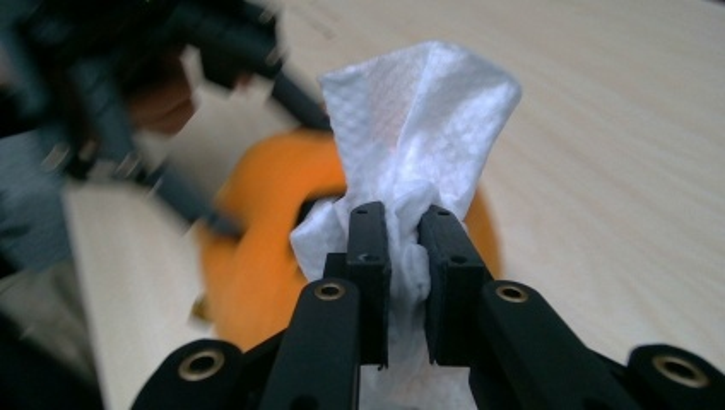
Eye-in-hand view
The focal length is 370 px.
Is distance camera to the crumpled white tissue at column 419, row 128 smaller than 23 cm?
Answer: yep
